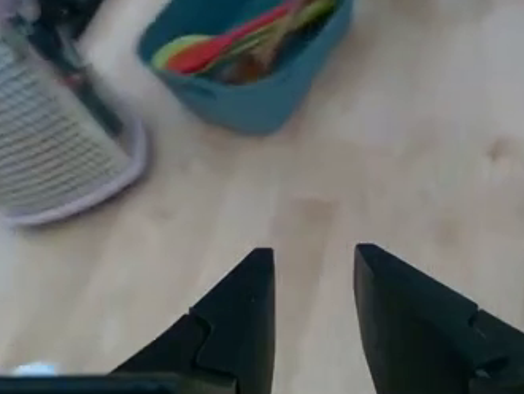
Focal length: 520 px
- Am I to the right of the red spoon, meaning I should slide left?
- yes
- the depth at the red spoon? In cm, please.
- 46.2cm
